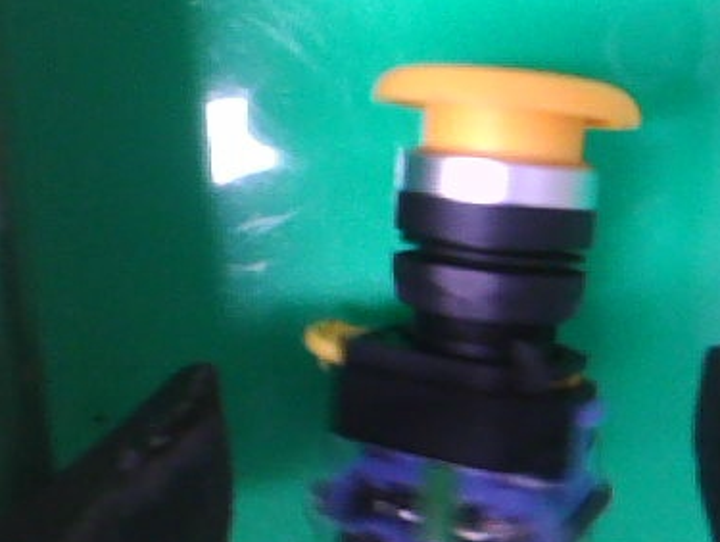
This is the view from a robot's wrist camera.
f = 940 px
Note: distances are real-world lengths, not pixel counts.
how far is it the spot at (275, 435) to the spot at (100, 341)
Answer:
It comes to 3.1 centimeters.
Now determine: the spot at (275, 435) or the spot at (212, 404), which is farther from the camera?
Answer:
the spot at (275, 435)
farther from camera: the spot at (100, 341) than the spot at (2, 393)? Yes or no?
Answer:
Yes.
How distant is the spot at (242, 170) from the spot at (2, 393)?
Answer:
Around 6.2 centimeters.
